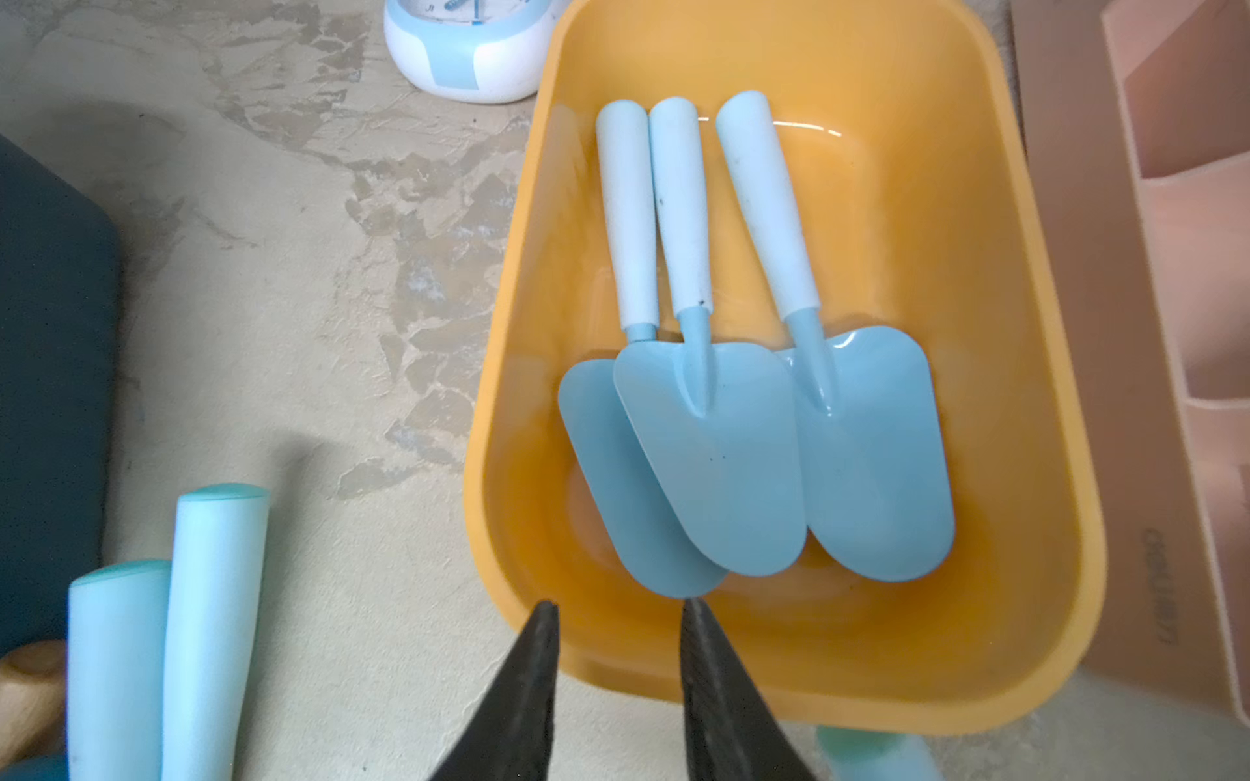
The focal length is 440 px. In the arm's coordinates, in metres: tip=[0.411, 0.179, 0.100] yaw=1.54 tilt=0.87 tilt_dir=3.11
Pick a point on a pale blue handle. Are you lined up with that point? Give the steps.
Pale blue handle: at (744, 120)
Where the gripper would land if lowered vertically: (620, 618)
Error right in the picture ≈ 0.055 m
Error up in the picture ≈ 0.191 m
Picture right, in the arm's axes = (cos(yaw), sin(yaw)) = (cos(1.54), sin(1.54)) = (0.031, 1.000)
Picture up, in the arm's axes = (-sin(yaw), cos(yaw)) = (-1.000, 0.031)
Move = error right * picture right + error up * picture up = 0.055 * (0.031, 1.000) + 0.191 * (-1.000, 0.031) = (-0.189, 0.061) m
New position = tip + move = (0.411, 0.179) + (-0.189, 0.061) = (0.222, 0.240) m
Length of the move = sqrt((-0.189)^2 + 0.061^2) = 0.199 m
Lined up (within 0.02 m)? 0.199 >= 0.02, so no
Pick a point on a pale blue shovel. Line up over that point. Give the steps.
Pale blue shovel: at (866, 405)
Where the gripper would land if lowered vertically: (620, 618)
Error right in the picture ≈ 0.095 m
Error up in the picture ≈ 0.072 m
Picture right, in the arm's axes = (cos(yaw), sin(yaw)) = (cos(1.54), sin(1.54)) = (0.031, 1.000)
Picture up, in the arm's axes = (-sin(yaw), cos(yaw)) = (-1.000, 0.031)
Move = error right * picture right + error up * picture up = 0.095 * (0.031, 1.000) + 0.072 * (-1.000, 0.031) = (-0.069, 0.097) m
New position = tip + move = (0.411, 0.179) + (-0.069, 0.097) = (0.342, 0.276) m
Length of the move = sqrt((-0.069)^2 + 0.097^2) = 0.119 m
Lined up before moving (within 0.02 m)? 0.119 >= 0.02, so no
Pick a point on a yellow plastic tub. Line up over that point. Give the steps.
Yellow plastic tub: at (944, 655)
Where the gripper would land if lowered vertically: (620, 618)
Error right in the picture ≈ 0.089 m
Error up in the picture ≈ -0.005 m
Picture right, in the arm's axes = (cos(yaw), sin(yaw)) = (cos(1.54), sin(1.54)) = (0.031, 1.000)
Picture up, in the arm's axes = (-sin(yaw), cos(yaw)) = (-1.000, 0.031)
Move = error right * picture right + error up * picture up = 0.089 * (0.031, 1.000) + (-0.005) * (-1.000, 0.031) = (0.008, 0.089) m
New position = tip + move = (0.411, 0.179) + (0.008, 0.089) = (0.419, 0.268) m
Length of the move = sqrt(0.008^2 + 0.089^2) = 0.089 m
Lined up before moving (within 0.02 m)? 0.089 >= 0.02, so no
